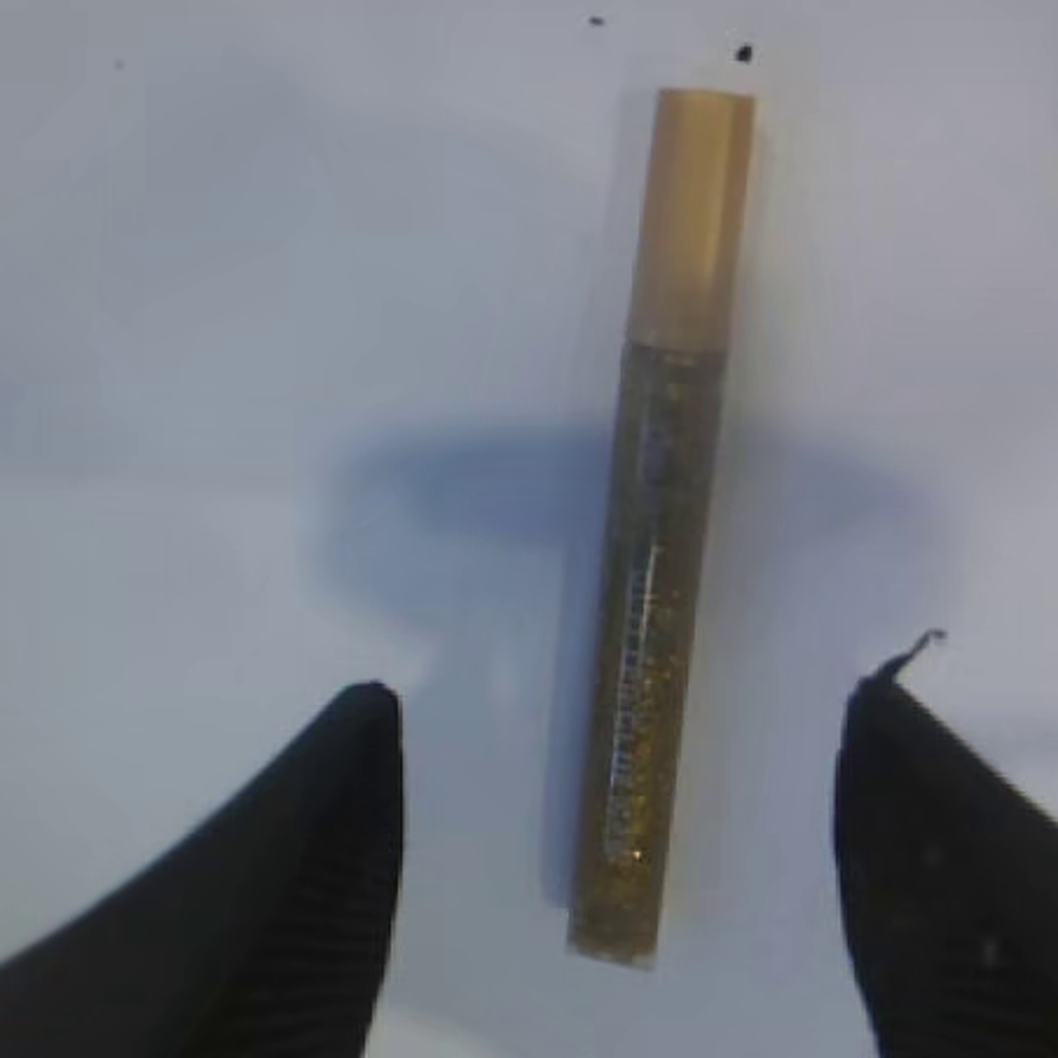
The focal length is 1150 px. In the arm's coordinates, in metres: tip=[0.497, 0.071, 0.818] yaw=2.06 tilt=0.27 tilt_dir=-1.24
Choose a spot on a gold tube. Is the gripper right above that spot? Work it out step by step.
Gold tube: pixel (701, 139)
Going straight down, the gripper lands at: (690, 597)
Gap right in the image ≈ -0.001 m
Gap up in the image ≈ 0.060 m
Image right, in the arm's axes = (cos(yaw), sin(yaw)) = (cos(2.06), sin(2.06)) = (-0.470, 0.883)
Image up, in the arm's axes = (-sin(yaw), cos(yaw)) = (-0.883, -0.470)
Move = gap right × image right + gap up × image up = -0.001 × (-0.470, 0.883) + 0.060 × (-0.883, -0.470) = (-0.053, -0.029) m
New position = tip + move = (0.497, 0.071) + (-0.053, -0.029) = (0.444, 0.042) m
Distance to move = √((-0.053)² + (-0.029)²) = 0.060 m
Lined up (within 0.02 m)? 0.060 ≥ 0.02, so no
